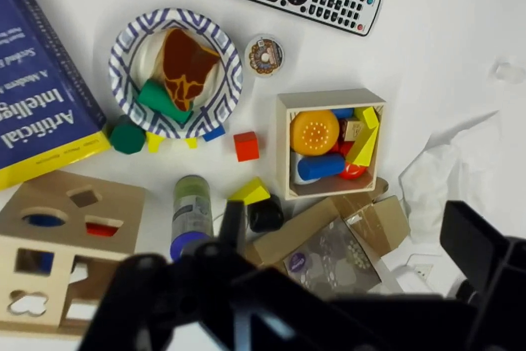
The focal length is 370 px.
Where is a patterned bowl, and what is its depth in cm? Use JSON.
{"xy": [228, 86], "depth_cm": 45.5}
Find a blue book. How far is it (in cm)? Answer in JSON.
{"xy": [11, 81], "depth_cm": 38.5}
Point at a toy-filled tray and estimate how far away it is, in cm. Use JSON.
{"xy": [331, 99], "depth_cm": 47.9}
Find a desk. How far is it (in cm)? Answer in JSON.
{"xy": [430, 52], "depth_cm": 51.5}
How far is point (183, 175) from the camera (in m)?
0.528
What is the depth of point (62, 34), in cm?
41.7
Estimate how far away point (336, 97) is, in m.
0.488
